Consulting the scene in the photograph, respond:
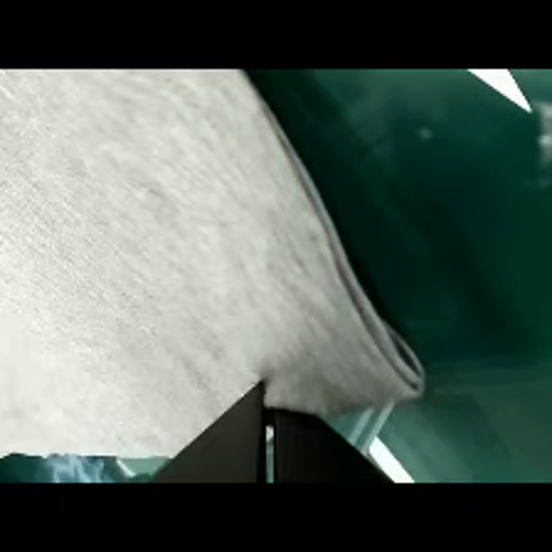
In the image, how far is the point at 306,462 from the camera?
0.374 ft

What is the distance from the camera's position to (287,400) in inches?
5.89

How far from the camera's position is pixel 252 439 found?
12.7cm

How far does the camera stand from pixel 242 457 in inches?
4.67
